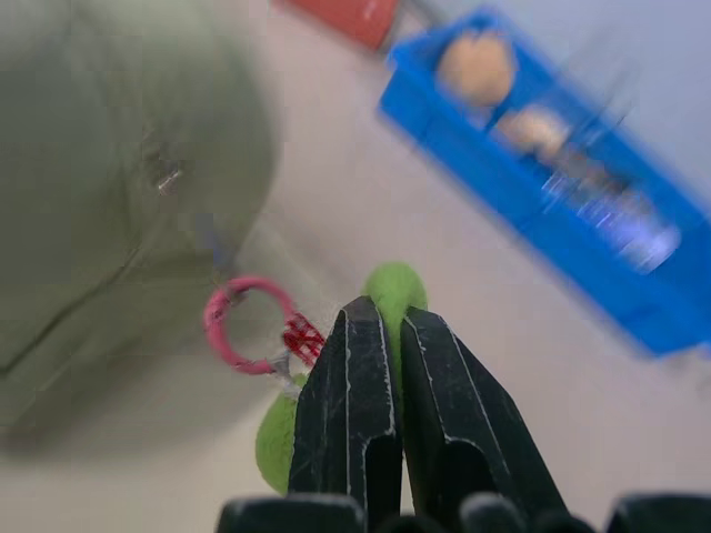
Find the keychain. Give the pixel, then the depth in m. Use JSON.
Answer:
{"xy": [391, 299], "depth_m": 0.091}

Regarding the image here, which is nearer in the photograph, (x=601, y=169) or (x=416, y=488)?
(x=416, y=488)

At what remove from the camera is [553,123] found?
470mm

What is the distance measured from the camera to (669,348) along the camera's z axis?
38.5cm

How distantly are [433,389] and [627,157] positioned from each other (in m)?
0.552

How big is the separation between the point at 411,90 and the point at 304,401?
34.8cm

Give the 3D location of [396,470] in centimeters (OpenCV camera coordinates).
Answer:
(0.6, 2.8, 6.2)

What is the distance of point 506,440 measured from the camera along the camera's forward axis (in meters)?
0.060

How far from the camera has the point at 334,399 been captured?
6.4cm

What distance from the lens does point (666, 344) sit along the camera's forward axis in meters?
0.385

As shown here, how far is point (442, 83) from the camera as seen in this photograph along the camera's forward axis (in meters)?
0.438

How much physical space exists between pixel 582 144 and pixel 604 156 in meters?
0.031

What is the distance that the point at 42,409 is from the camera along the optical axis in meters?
0.175

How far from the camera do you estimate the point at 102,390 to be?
0.619 feet

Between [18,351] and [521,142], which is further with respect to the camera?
[521,142]

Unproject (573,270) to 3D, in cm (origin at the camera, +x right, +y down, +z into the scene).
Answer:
(19.5, 0.1, 38.6)

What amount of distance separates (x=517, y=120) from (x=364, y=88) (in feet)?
0.546
